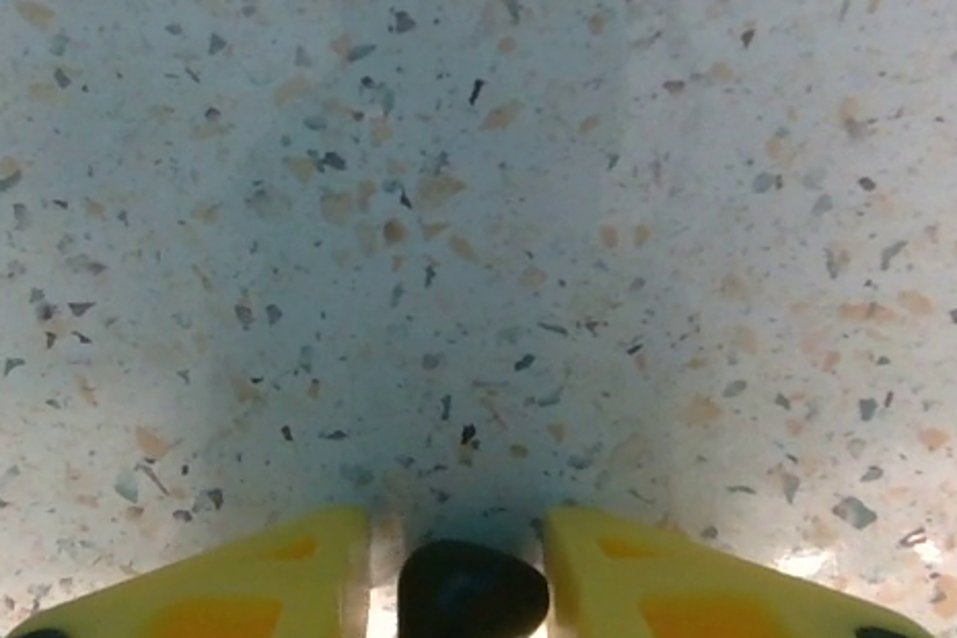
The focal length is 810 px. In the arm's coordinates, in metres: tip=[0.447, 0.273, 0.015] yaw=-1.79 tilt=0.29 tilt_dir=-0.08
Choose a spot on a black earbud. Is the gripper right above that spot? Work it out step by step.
Black earbud: at (462, 610)
Where the gripper would land: (455, 546)
Gap right in the image ≈ 0.001 m
Gap up in the image ≈ -0.004 m
Image right, in the arm's axes = (cos(yaw), sin(yaw)) = (cos(-1.79), sin(-1.79)) = (-0.217, -0.976)
Image up, in the arm's axes = (-sin(yaw), cos(yaw)) = (0.976, -0.217)
Move = gap right × image right + gap up × image up = 0.001 × (-0.217, -0.976) + (-0.004) × (0.976, -0.217) = (-0.004, 0.000) m
New position = tip + move = (0.447, 0.273) + (-0.004, 0.000) = (0.443, 0.273) m
Distance to move = √((-0.004)² + 0.000²) = 0.004 m
Lined up (within 0.02 m)? 0.004 < 0.02, so yes
